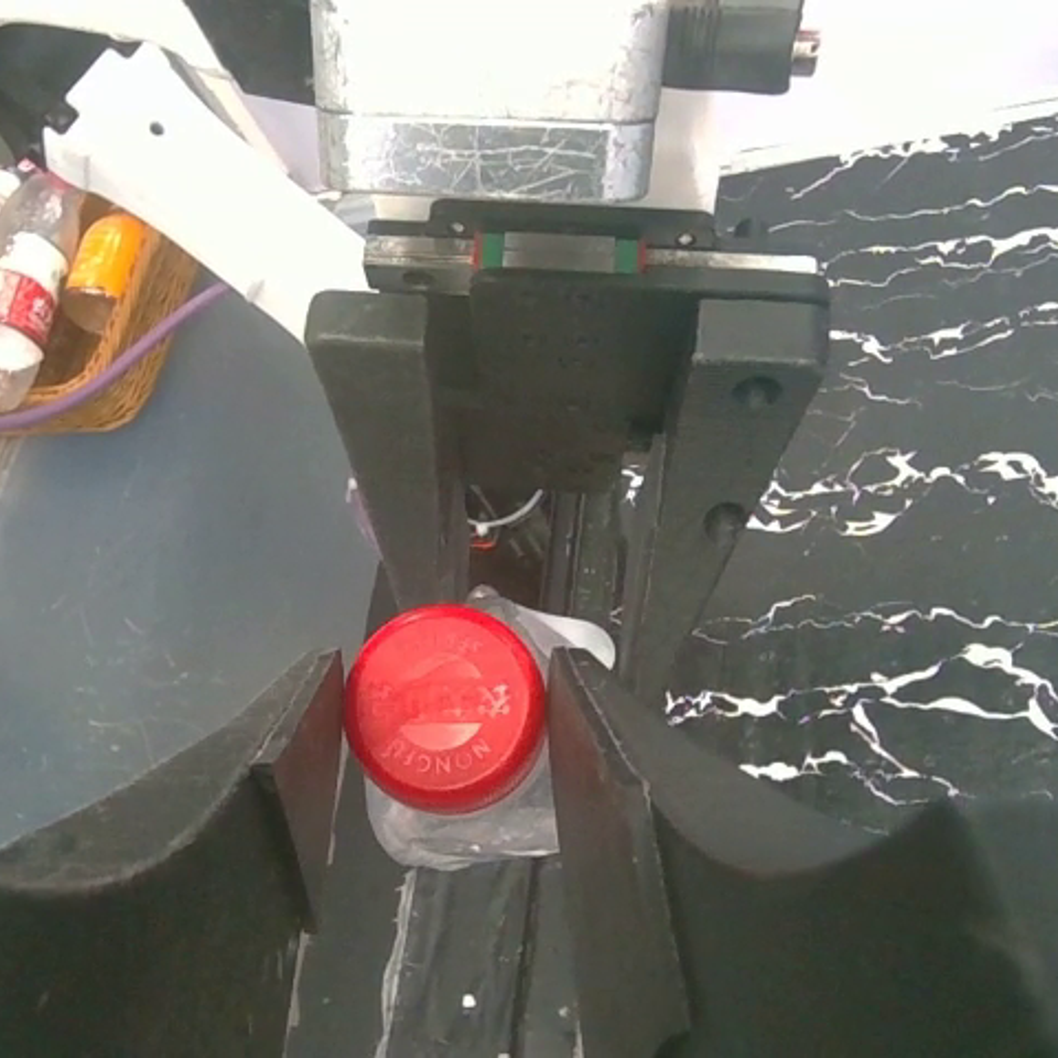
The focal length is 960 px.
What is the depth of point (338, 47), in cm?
11.0
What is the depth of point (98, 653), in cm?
66.5
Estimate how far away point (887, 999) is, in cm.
4.0
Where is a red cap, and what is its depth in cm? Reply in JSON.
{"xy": [446, 695], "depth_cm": 14.2}
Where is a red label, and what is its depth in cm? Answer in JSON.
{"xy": [12, 298], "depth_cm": 70.7}
